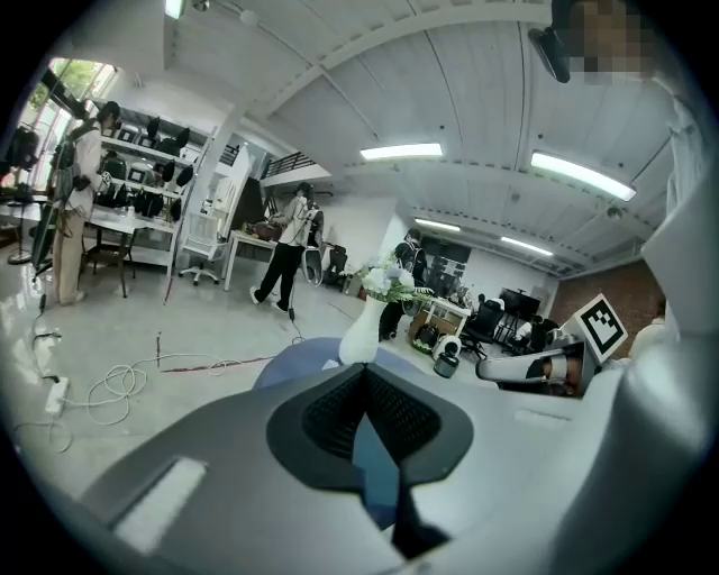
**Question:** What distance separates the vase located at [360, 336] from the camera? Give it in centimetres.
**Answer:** It's 41.4 centimetres away.

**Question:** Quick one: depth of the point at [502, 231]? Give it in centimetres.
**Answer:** About 310.4 centimetres from the camera.

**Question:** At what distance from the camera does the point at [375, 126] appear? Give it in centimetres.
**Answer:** It's 187.2 centimetres away.

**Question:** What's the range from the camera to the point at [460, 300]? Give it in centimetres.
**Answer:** I'd say 310.3 centimetres.

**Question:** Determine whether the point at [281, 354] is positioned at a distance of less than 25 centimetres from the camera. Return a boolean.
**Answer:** False

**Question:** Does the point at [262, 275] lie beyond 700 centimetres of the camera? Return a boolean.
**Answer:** False

